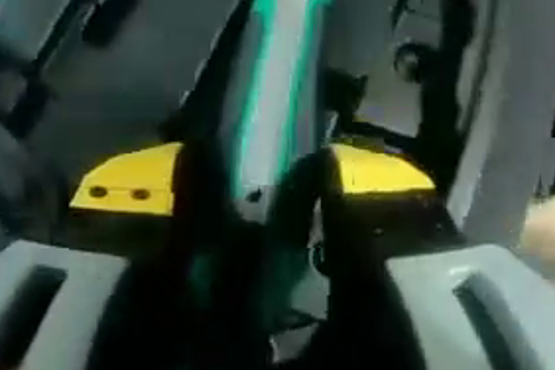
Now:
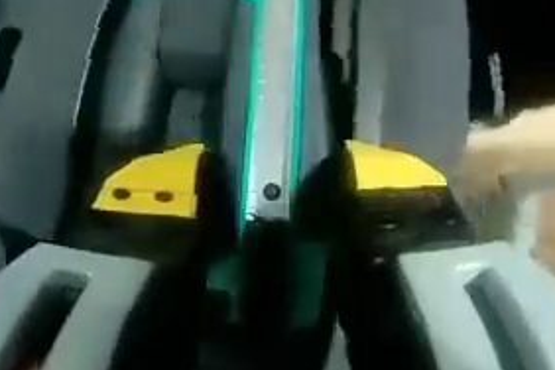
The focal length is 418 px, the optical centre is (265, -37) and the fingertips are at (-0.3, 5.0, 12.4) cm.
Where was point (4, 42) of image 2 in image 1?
[116, 3]
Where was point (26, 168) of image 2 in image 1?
[111, 132]
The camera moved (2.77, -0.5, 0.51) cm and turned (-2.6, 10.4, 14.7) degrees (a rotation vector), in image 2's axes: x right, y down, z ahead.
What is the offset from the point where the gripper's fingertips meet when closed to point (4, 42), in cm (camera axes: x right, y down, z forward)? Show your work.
Match in image 1: (116, 3)
Lens distortion: too large to triangulate
Depth by eye ≈ 17.0 cm
Right of the camera ≈ -12.5 cm
Down from the camera ≈ 3.8 cm
Offset = (right, down, depth) - fingertips = (-12.5, 3.8, 17.0) - (-0.3, 5.0, 12.4) = (-12.2, -1.2, 4.6) cm
Between the fingers? no
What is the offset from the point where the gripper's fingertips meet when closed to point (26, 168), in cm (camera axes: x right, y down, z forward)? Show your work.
Match in image 1: (111, 132)
Lens distortion: too large to triangulate
Depth by eye ≈ 13.1 cm
Right of the camera ≈ -9.5 cm
Down from the camera ≈ 8.1 cm
Offset = (right, down, depth) - fingertips = (-9.5, 8.1, 13.1) - (-0.3, 5.0, 12.4) = (-9.2, 3.1, 0.7) cm
Between the fingers? no
